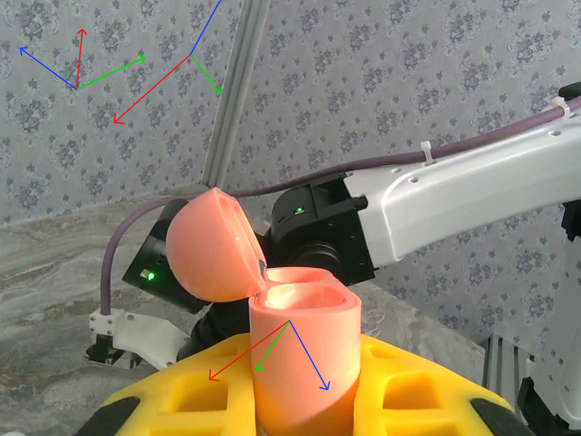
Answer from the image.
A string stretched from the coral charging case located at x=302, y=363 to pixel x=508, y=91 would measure 26.8 in.
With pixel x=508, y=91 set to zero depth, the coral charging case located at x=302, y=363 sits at -21.2 in.
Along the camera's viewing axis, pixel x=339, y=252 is 9.3 in out.
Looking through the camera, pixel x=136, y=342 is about 11.2 in away.
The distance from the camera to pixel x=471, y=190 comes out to 9.3 in.
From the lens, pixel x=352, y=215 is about 9.0 in away.
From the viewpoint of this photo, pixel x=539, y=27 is 22.2 in away.
